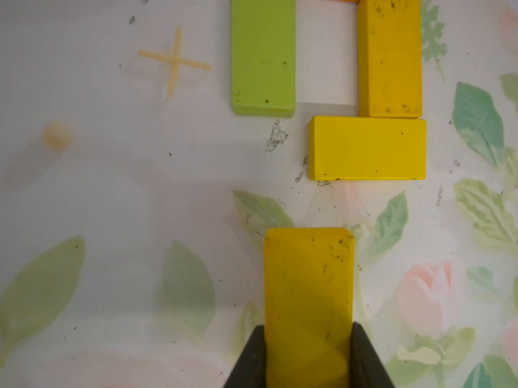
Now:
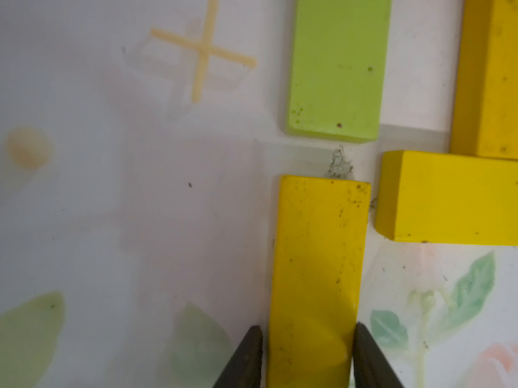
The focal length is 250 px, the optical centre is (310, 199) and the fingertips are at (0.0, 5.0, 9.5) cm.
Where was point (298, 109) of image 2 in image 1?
[237, 92]
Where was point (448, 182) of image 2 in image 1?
[350, 135]
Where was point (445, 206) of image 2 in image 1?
[350, 152]
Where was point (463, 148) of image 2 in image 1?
[362, 113]
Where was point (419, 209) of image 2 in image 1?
[331, 155]
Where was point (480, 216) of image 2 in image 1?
[378, 158]
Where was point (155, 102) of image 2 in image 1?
[143, 98]
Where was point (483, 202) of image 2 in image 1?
[378, 148]
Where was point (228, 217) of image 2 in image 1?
[199, 175]
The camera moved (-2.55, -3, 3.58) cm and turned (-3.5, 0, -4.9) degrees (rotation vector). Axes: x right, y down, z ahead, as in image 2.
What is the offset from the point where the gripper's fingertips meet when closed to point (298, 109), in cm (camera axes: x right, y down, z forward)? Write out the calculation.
Match in image 1: (237, 92)
Lens distortion: small
Corrected for the turn = (237, 92) rotated by (3.5, 0, 4.9) degrees = (245, 67)
Disparity in x = 245 − 298 = -53 px
Pixels from centre = 245 − 310 = -65 px
Depth = (focal length × move right − pixels from centre × move ahead) ÷ disparity = (250 × (-2.55) − (-65) × 3.58) ÷ (-53) = (-637.5 − (-232.7)) ÷ (-53) = -404.8 ÷ (-53) = 7.6 cm
Right of the camera ≈ -0.4 cm
Down from the camera ≈ -2.6 cm
Offset = (right, down, depth) − fingertips = (-0.4, -2.6, 7.6) − (0.0, 5.0, 9.5) = (-0.4, -7.6, -1.9) cm
Would the fingertips close on that exact spot? no
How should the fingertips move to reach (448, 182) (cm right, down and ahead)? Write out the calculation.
Match in image 1: (350, 135)
Lens distortion: small
Corrected for the turn = (350, 135) rotated by (3.5, 0, 4.9) degrees = (357, 122)
Disparity in x = 357 − 448 = -91 px
Pixels from centre = 357 − 310 = 47 px
Depth = (focal length × move right − pixels from centre × move ahead) ÷ disparity = (250 × (-2.55) − 47 × 3.58) ÷ (-91) = (-637.5 − 168.26) ÷ (-91) = -805.76 ÷ (-91) = 8.9 cm
Right of the camera = (x − centre x) × depth ÷ focal length = (448 − 310) × 8.9 ÷ 250 = 4.9 cm
Down from the camera = (y − centre y) × depth ÷ focal length = (182 − 199) × 8.9 ÷ 250 = -0.6 cm
Offset = (right, down, depth) − fingertips = (4.9, -0.6, 8.9) − (0.0, 5.0, 9.5) = (4.9, -5.6, -0.6) cm
Would the fingertips close on that exact spot? no
